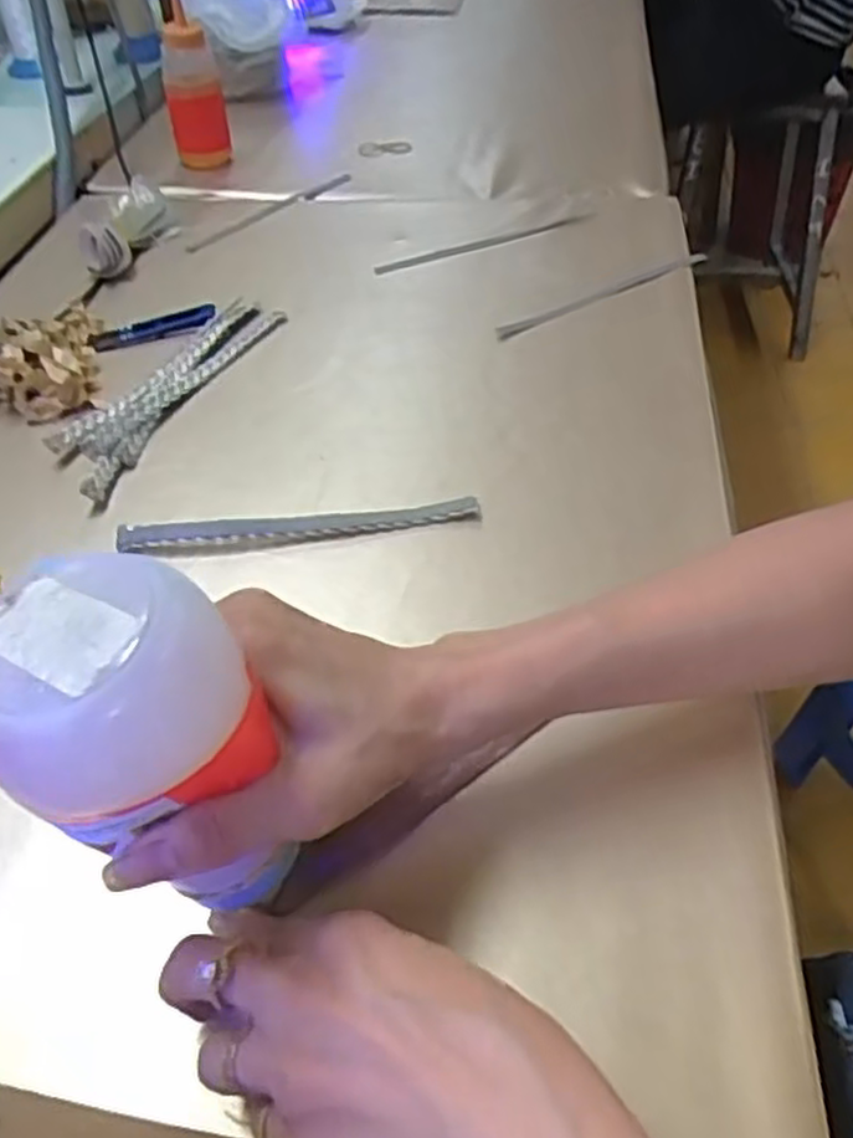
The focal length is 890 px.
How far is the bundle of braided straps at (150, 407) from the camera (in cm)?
56.1
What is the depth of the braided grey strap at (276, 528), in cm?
47.0
